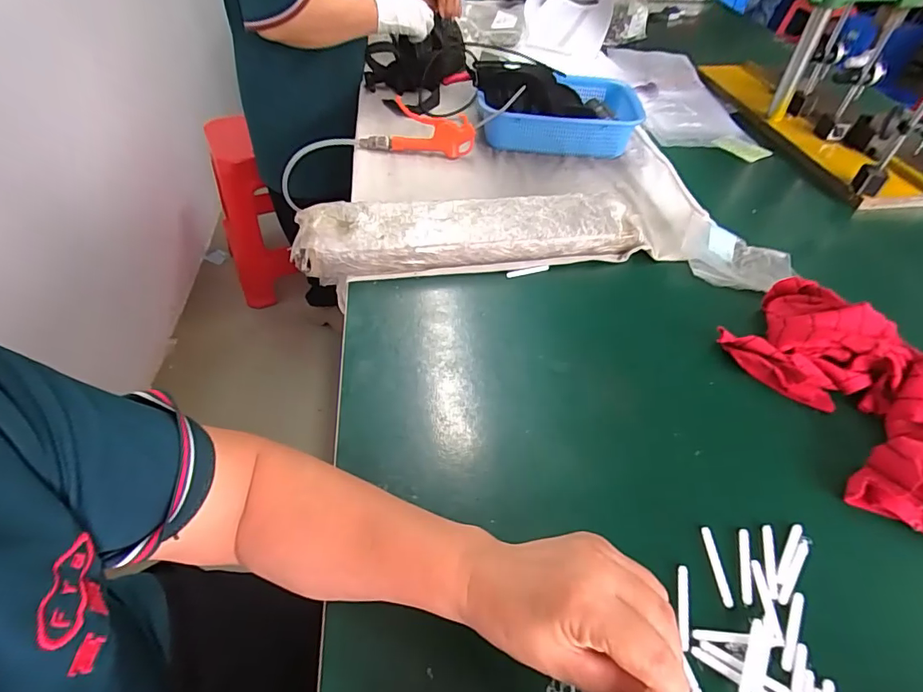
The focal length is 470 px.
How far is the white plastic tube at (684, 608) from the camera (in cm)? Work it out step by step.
Opposite edges: (683, 565), (683, 651)
Physical span ≈ 6.5 cm
Apparent span = 651 - 565 = 86 px
Distance from the camera = focal length · physical span / apparent span = 470 · 6.5 / 86 = 35.5 cm
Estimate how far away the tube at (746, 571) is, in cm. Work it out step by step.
Opposite edges: (743, 528), (747, 606)
Physical span ≈ 6.2 cm
Apparent span = √((747 - 743)² + (606 - 528)²) = 78 px
Distance from the camera = focal length · physical span / apparent span = 470 · 6.2 / 78 = 37.4 cm
